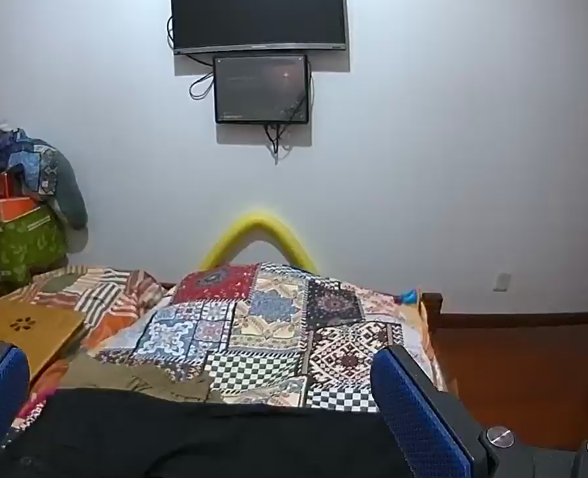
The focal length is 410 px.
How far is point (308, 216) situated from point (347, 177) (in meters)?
0.248

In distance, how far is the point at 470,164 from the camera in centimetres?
173.8

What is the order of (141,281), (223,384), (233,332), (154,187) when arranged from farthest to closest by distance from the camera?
(154,187)
(141,281)
(233,332)
(223,384)

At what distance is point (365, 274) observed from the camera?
1.924 metres

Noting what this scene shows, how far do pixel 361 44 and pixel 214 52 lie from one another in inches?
24.65

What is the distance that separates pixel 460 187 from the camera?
1773 millimetres

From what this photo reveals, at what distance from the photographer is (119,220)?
1876mm

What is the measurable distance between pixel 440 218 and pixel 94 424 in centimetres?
165.8

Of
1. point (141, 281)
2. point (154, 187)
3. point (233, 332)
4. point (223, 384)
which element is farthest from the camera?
point (154, 187)

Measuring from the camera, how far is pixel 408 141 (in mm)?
1718

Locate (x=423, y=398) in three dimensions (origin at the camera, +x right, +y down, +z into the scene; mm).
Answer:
(38, 43, 105)

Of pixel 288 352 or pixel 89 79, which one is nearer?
pixel 288 352

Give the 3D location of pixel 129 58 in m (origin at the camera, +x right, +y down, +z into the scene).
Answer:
(-0.713, -0.835, 1.635)

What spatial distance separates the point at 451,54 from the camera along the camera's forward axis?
1.587 meters

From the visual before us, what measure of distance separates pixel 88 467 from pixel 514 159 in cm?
196.2

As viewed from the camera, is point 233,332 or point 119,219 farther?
point 119,219

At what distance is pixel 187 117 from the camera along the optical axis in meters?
1.719

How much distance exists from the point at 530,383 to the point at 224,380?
57.99 inches

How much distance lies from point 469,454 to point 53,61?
2.166 meters

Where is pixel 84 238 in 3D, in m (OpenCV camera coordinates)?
(-1.065, -0.003, 1.910)

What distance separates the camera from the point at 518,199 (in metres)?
1.776

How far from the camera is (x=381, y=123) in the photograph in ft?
5.577
